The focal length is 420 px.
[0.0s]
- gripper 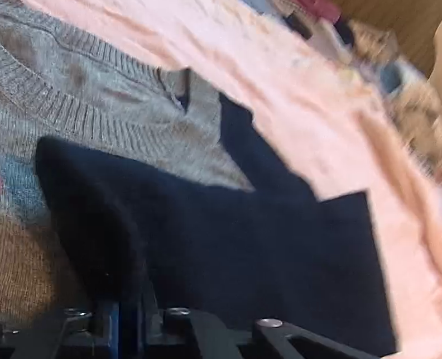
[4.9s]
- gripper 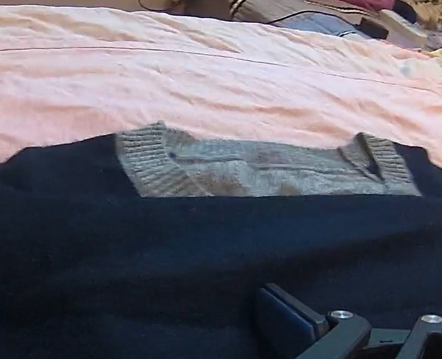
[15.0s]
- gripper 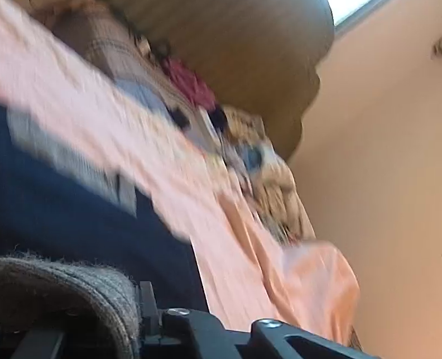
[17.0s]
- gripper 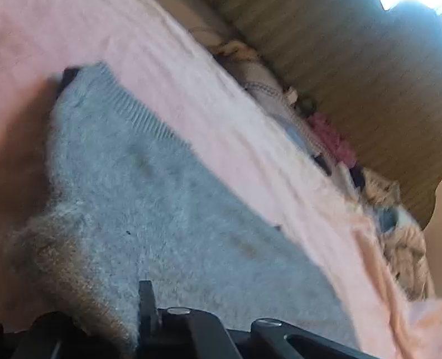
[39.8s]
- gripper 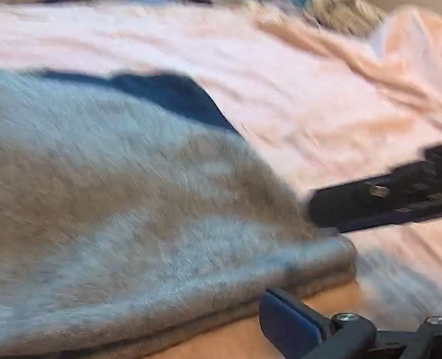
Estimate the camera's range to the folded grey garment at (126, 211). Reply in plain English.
The range from the camera to the folded grey garment at (126, 211) is 20.9 cm.
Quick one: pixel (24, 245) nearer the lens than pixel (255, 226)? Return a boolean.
True
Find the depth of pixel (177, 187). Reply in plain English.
The camera is separated from pixel (177, 187) by 23.9 cm.
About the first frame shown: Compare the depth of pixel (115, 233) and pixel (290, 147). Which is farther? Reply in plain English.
Out of pixel (115, 233) and pixel (290, 147), the one further from the camera is pixel (290, 147).
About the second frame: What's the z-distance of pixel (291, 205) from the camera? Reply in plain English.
Relative to the camera, pixel (291, 205) sits at a depth of 21.2 cm.
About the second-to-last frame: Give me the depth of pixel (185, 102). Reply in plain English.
From the lens, pixel (185, 102) is about 49.0 cm away.
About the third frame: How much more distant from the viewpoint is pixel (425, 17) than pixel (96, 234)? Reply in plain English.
Depth-wise, pixel (425, 17) exceeds pixel (96, 234) by 192.9 cm.
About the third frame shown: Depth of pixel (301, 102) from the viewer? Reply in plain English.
Pixel (301, 102) appears at a camera distance of 233.8 cm.
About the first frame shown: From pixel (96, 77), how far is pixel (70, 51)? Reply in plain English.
Taking depth into account, pixel (96, 77) and pixel (70, 51) are 2.3 cm apart.
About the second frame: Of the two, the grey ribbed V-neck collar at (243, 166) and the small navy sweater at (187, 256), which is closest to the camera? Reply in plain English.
Of the grey ribbed V-neck collar at (243, 166) and the small navy sweater at (187, 256), the one in front from the camera's view is the small navy sweater.
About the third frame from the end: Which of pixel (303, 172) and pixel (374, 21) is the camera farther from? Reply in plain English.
For pixel (303, 172) versus pixel (374, 21), the deeper object is pixel (303, 172).
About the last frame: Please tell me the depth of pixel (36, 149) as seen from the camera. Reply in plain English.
The camera sees pixel (36, 149) at a depth of 20.8 cm.
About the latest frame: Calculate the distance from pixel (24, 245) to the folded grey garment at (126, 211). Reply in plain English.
Between pixel (24, 245) and the folded grey garment at (126, 211), the distance is 5.6 cm.
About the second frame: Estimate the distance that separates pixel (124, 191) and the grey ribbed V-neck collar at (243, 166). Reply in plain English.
The actual distance between pixel (124, 191) and the grey ribbed V-neck collar at (243, 166) is close to 7.4 cm.
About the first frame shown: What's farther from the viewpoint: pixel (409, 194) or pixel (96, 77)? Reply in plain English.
Of pixel (409, 194) and pixel (96, 77), the more distant from the viewpoint is pixel (409, 194).
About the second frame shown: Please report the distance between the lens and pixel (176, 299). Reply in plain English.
The depth of pixel (176, 299) is 14.4 cm.
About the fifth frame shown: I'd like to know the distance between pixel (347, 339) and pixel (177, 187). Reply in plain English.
The distance of pixel (347, 339) from pixel (177, 187) is about 16.3 cm.
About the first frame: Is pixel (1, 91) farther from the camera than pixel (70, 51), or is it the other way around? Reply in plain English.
Measured from the camera, the farther of pixel (1, 91) and pixel (70, 51) is pixel (70, 51).
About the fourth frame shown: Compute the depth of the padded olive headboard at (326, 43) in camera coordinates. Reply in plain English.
The distance between the lens and the padded olive headboard at (326, 43) is 159.3 cm.
